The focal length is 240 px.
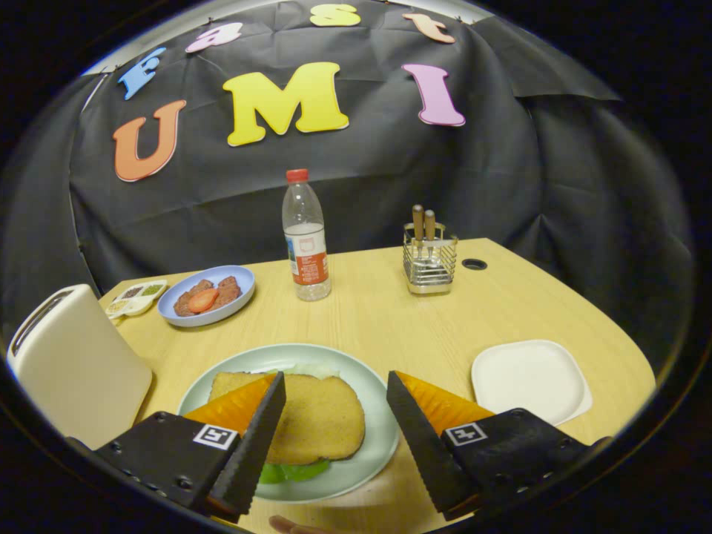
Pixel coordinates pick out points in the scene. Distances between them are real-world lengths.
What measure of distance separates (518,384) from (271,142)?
785mm

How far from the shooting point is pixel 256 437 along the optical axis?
6.9cm

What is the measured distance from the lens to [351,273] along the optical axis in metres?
0.499

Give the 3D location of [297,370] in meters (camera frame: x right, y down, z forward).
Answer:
(-0.057, 0.118, 0.212)

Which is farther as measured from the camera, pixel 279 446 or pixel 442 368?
pixel 442 368

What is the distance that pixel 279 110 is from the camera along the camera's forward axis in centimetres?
52.0

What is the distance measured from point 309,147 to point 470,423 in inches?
28.34

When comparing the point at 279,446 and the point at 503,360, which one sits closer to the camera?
the point at 279,446

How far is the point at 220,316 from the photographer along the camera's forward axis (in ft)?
1.055

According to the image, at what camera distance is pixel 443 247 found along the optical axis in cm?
35.1

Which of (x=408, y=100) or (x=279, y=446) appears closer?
(x=279, y=446)

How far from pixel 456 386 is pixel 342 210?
1.973 feet

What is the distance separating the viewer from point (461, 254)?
21.65 inches

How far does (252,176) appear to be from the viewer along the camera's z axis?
0.589 meters

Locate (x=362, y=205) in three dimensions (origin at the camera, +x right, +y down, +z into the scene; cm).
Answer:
(2.0, -21.0, 68.5)

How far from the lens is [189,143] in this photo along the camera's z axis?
494mm

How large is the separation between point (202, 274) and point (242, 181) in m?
0.331
